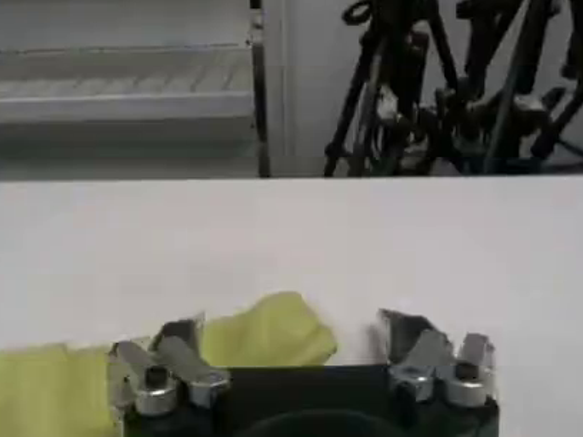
<question>For my depth test, please say which of pixel (46, 129) and the shirt seen at (267, 333) is the farther object. Return JSON.</question>
<answer>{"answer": "pixel (46, 129)"}</answer>
<question>What's the range from the camera to pixel (327, 317) (centimetres)? Return JSON.</question>
<answer>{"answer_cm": 23.2}</answer>
<question>Please tell me whether pixel (367, 222) or pixel (280, 272) is farther from the camera. Return JSON.</question>
<answer>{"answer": "pixel (367, 222)"}</answer>
<question>Given pixel (492, 269) and pixel (506, 432), return the one farther from the camera. Return JSON.</question>
<answer>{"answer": "pixel (492, 269)"}</answer>
<question>what depth is pixel (227, 94) at
Give it in centimetres. Return JSON.</question>
<answer>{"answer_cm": 77.3}</answer>
<question>What is the direct line distance between pixel (46, 129) and the shirt seen at (267, 333) (centimetres)? Return JSON.</question>
<answer>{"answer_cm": 117.4}</answer>
